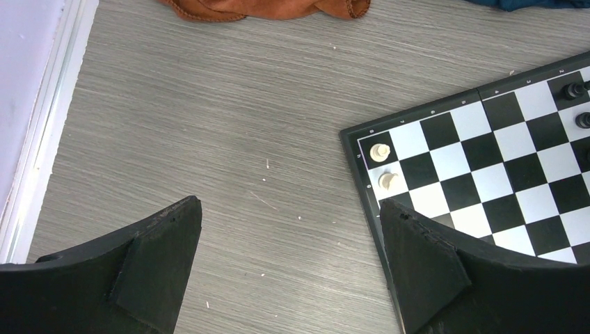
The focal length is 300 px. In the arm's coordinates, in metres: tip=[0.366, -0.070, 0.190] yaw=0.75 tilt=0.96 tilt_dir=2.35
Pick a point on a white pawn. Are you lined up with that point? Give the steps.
White pawn: pixel (380, 151)
Spot straight below the gripper: (300, 199)
Error right in the picture: about 0.078 m
Error up in the picture: about 0.047 m
Picture right, in the arm's axes = (cos(yaw), sin(yaw)) = (cos(0.75), sin(0.75)) = (0.732, 0.682)
Picture up, in the arm's axes = (-sin(yaw), cos(yaw)) = (-0.682, 0.732)
Move = error right * picture right + error up * picture up = 0.078 * (0.732, 0.682) + 0.047 * (-0.682, 0.732) = (0.025, 0.088) m
Goal = tip + move = (0.366, -0.070) + (0.025, 0.088) = (0.391, 0.018) m
Length of the move = sqrt(0.025^2 + 0.088^2) = 0.091 m
Lined up (within 0.02 m)? 0.091 >= 0.02, so no
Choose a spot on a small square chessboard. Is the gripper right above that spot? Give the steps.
Small square chessboard: pixel (478, 156)
Spot straight below the gripper: (300, 199)
Error right in the picture: about 0.175 m
Error up in the picture: about 0.042 m
Picture right, in the arm's axes = (cos(yaw), sin(yaw)) = (cos(0.75), sin(0.75)) = (0.732, 0.682)
Picture up, in the arm's axes = (-sin(yaw), cos(yaw)) = (-0.682, 0.732)
Move = error right * picture right + error up * picture up = 0.175 * (0.732, 0.682) + 0.042 * (-0.682, 0.732) = (0.099, 0.150) m
Goal = tip + move = (0.366, -0.070) + (0.099, 0.150) = (0.465, 0.080) m
Length of the move = sqrt(0.099^2 + 0.150^2) = 0.180 m
Lined up (within 0.02 m)? 0.180 >= 0.02, so no
